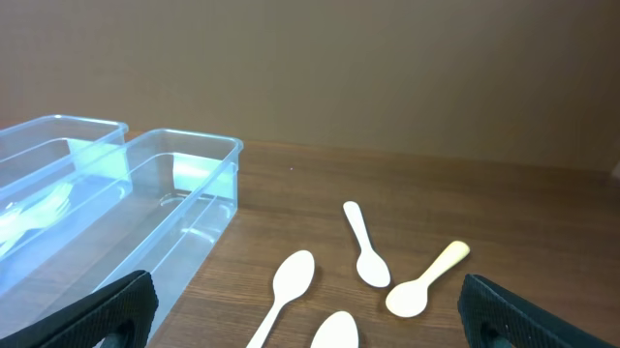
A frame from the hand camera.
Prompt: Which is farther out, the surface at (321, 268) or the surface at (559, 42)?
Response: The surface at (559, 42)

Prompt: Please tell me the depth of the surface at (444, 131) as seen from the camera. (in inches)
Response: About 23.5 inches

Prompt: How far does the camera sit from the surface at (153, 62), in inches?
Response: About 22.7 inches

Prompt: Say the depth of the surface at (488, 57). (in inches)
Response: About 20.6 inches

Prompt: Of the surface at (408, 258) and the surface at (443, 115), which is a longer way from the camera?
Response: The surface at (443, 115)

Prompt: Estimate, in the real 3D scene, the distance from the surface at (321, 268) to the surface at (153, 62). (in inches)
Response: About 19.2 inches

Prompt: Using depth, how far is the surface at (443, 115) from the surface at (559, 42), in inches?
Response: About 8.0 inches

